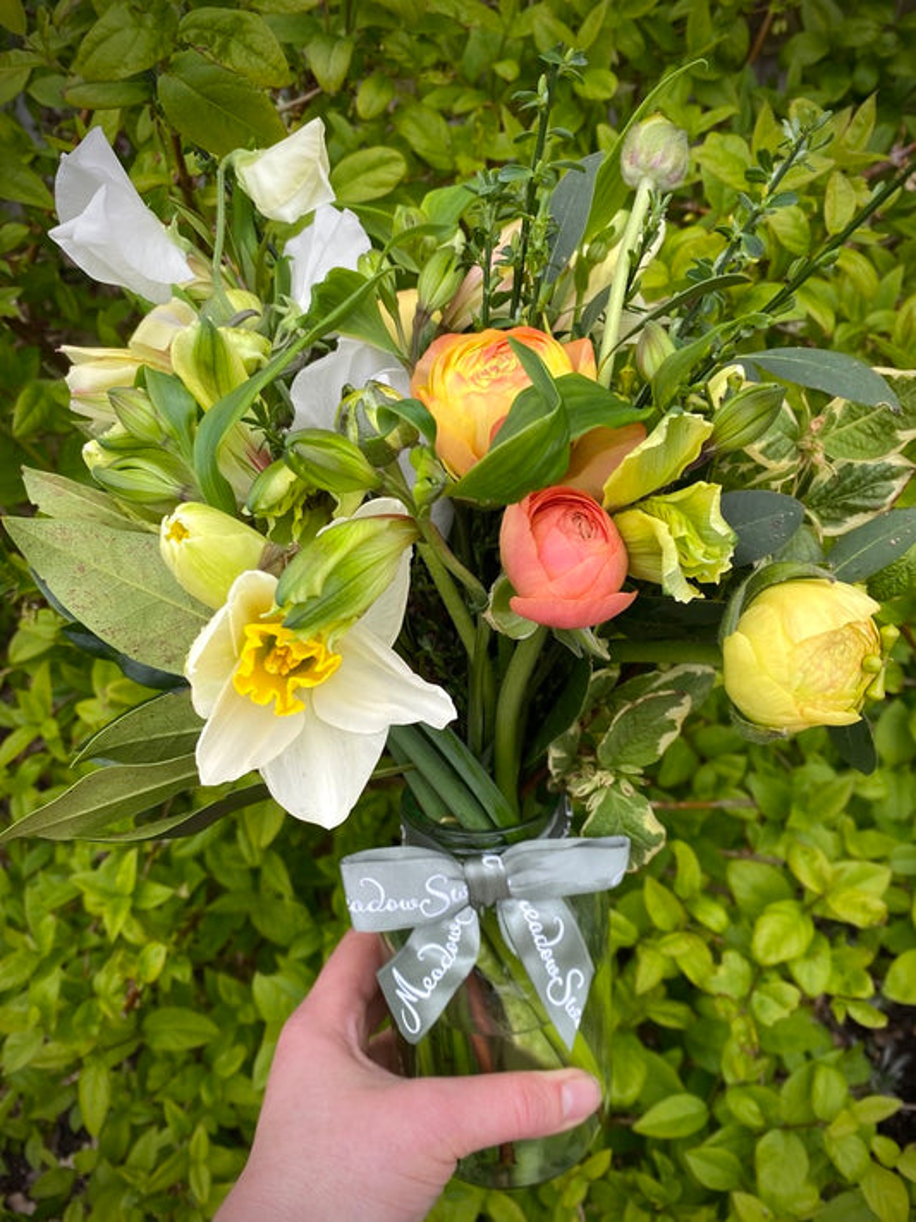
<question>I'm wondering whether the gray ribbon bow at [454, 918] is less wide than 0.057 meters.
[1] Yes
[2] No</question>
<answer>[2]</answer>
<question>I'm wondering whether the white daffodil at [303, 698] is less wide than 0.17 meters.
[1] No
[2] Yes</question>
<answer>[2]</answer>
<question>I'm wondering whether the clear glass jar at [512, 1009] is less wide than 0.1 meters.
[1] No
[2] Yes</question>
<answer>[2]</answer>
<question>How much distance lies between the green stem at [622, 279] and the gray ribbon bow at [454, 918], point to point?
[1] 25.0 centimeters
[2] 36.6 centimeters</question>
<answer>[1]</answer>
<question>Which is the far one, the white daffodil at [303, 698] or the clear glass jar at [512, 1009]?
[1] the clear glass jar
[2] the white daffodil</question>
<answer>[1]</answer>
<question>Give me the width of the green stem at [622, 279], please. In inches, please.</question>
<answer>0.2 inches.</answer>
